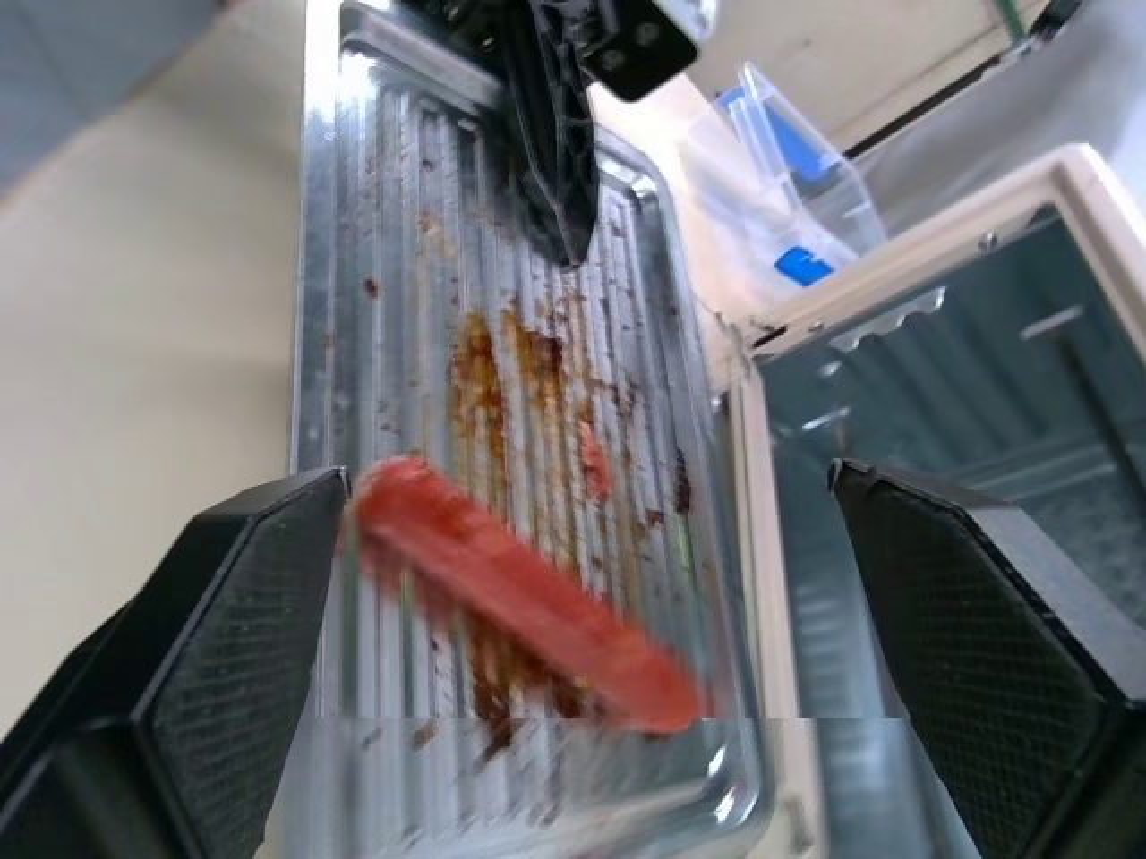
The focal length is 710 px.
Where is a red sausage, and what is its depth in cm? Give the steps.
Pixel: (407, 509)
Edges: (504, 629), (554, 565)
Span in the image = √((554 - 504)² + (629 - 565)²) = 81 px
Physical span ≈ 1.8 cm
Distance from the camera = focal length · physical span / span in the image = 710 · 1.8 / 81 = 15.8 cm
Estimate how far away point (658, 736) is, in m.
0.183
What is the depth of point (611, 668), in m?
0.172
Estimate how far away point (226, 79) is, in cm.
22.4
